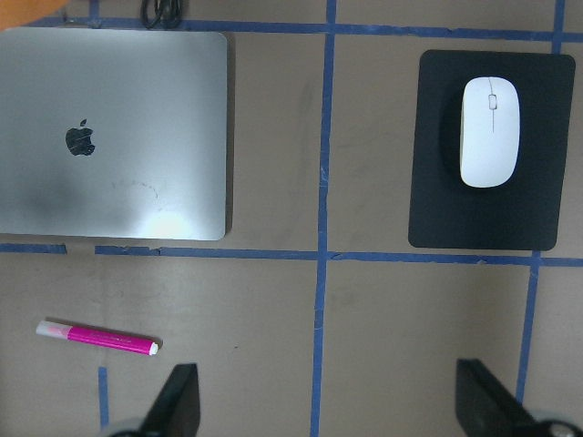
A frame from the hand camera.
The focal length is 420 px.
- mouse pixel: [491, 133]
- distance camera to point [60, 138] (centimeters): 43.4
